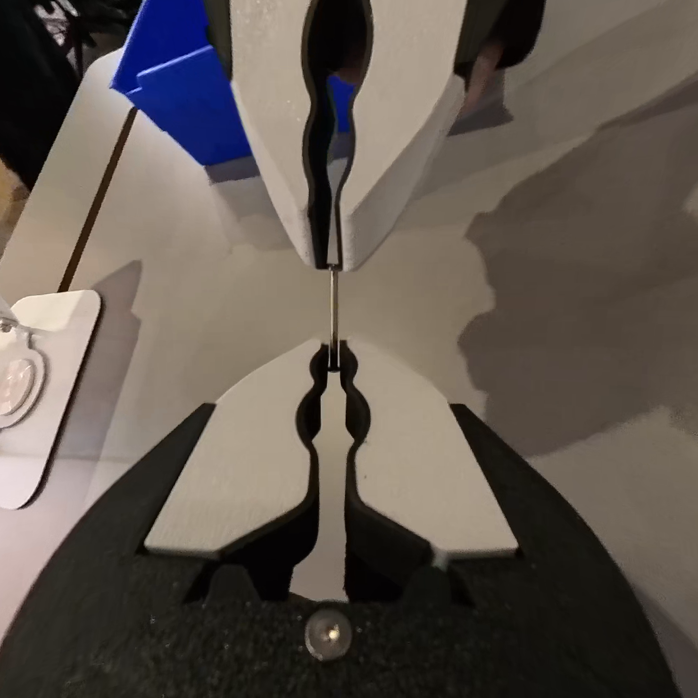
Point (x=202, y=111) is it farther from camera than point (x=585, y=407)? Yes
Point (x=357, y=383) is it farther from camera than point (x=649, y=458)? No
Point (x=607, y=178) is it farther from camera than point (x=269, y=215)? No
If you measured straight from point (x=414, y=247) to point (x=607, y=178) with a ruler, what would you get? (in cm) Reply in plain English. 12.5 centimeters or so.
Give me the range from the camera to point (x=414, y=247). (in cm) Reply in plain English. The depth is 28.7 centimeters.
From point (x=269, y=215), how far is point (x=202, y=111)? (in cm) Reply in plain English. roughly 10.4 centimeters
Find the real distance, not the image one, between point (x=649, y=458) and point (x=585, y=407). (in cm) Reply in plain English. 3.6 centimeters
